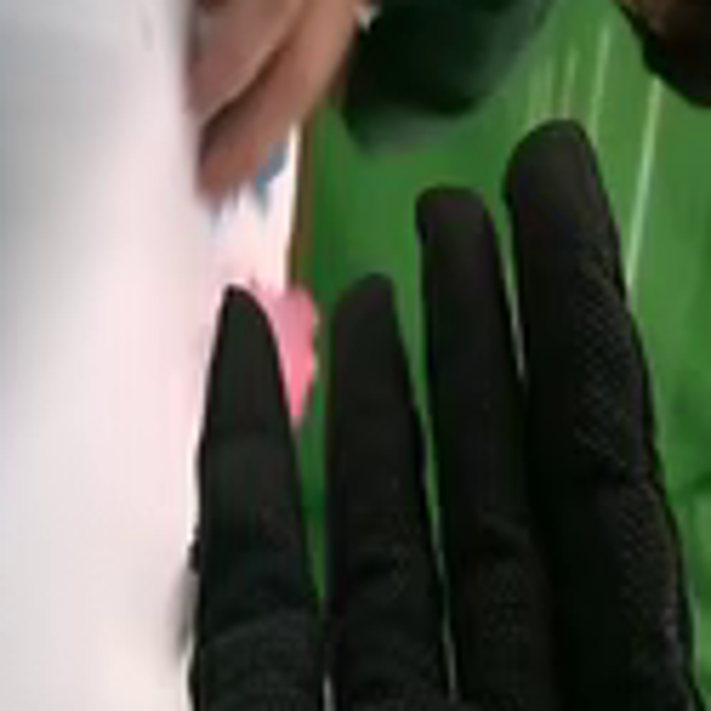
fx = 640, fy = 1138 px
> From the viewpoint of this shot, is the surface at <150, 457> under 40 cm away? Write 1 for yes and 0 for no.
1
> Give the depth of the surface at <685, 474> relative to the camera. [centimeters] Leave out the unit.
128.4
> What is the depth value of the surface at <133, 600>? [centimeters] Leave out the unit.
27.3
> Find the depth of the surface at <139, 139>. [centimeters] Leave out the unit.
24.2
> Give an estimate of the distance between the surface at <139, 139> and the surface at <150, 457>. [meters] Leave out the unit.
0.076
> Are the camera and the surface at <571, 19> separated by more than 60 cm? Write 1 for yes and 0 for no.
1
